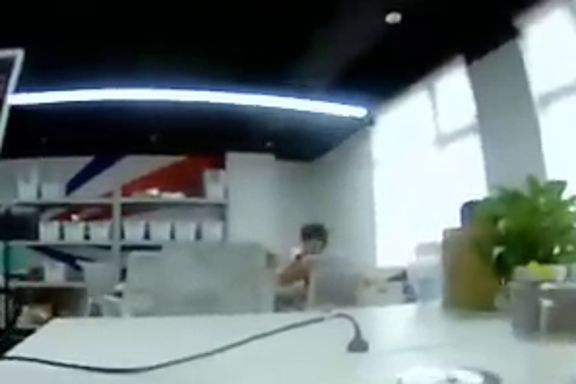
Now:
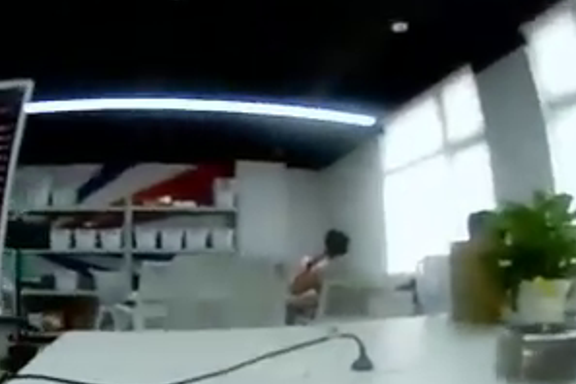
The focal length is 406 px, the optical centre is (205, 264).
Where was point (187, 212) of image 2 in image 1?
[176, 204]
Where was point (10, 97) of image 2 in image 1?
[0, 66]
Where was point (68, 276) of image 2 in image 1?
[57, 268]
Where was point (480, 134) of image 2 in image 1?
[472, 126]
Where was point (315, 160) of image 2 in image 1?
[305, 151]
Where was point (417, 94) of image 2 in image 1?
[409, 85]
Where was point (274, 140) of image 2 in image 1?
[264, 131]
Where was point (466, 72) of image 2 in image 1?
[459, 64]
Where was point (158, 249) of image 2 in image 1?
[146, 240]
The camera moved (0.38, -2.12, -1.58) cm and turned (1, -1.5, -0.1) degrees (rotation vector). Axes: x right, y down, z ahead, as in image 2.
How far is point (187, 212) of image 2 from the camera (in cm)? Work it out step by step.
In image 1: (176, 204)
Lens distortion: small
Without the rotation = (176, 204) rotated by (-1, 1.5, 0.1) degrees = (187, 211)
Parallax in y = 211 - 212 = -1 px, too small to triangulate
Depth by eye: about 528.9 cm
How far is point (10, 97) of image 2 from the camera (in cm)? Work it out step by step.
In image 1: (0, 66)
Lens distortion: too large to triangulate
Depth by eye: about 37.0 cm
